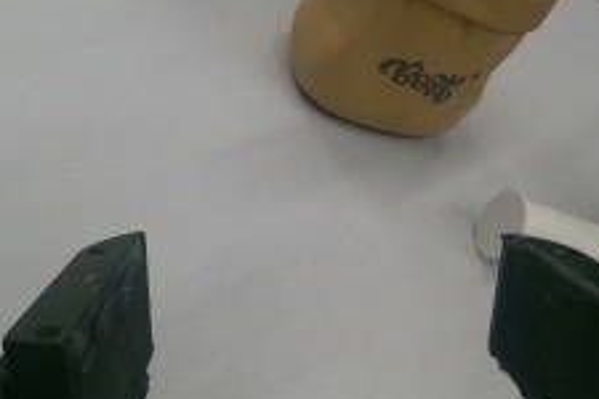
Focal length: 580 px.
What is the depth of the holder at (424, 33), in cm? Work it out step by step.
Actual size ~ 8.4 cm
Edge pixels: (291, 42), (517, 42)
Size in pixels = 517 - 291 = 226 px
Depth = focal length * actual size / size in pixels = 580 * 8.4 / 226 = 21.6 cm
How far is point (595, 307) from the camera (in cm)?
7.8
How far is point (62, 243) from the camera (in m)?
0.164
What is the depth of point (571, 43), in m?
0.372
